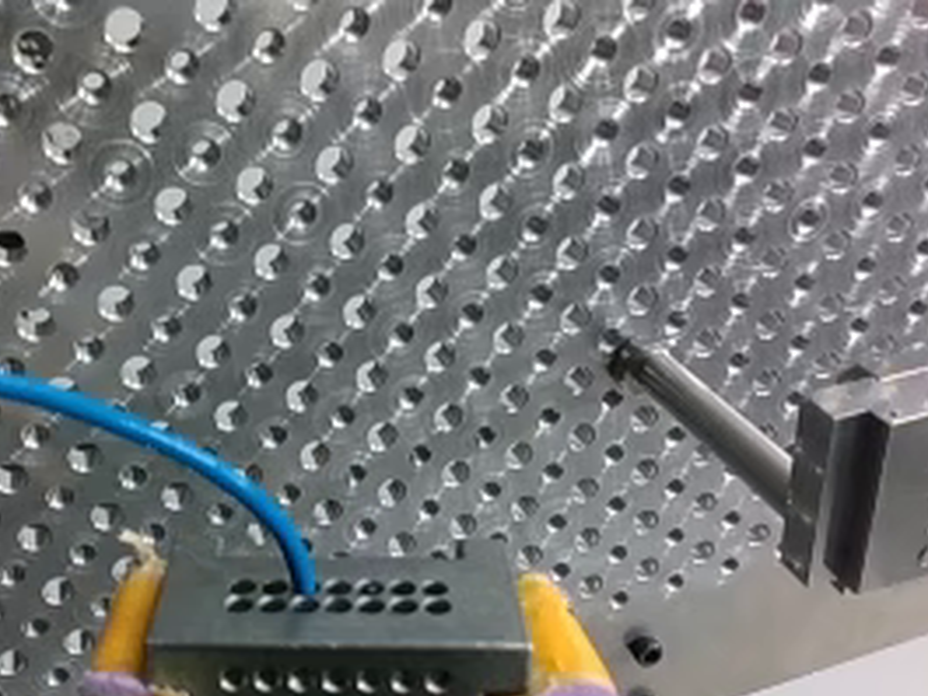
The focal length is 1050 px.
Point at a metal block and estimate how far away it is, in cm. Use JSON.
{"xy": [912, 435], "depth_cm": 18.8}
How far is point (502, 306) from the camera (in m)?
0.288
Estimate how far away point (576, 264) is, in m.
0.287
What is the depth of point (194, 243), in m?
0.258
